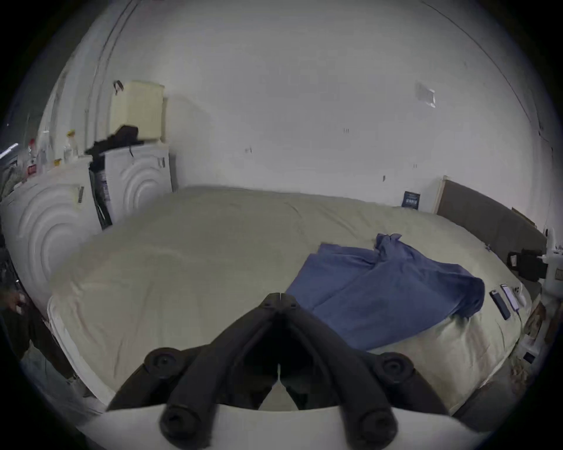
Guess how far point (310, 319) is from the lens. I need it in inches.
3.0in
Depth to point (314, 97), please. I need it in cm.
85.9cm
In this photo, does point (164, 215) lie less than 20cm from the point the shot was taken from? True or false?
False
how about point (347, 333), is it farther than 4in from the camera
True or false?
True
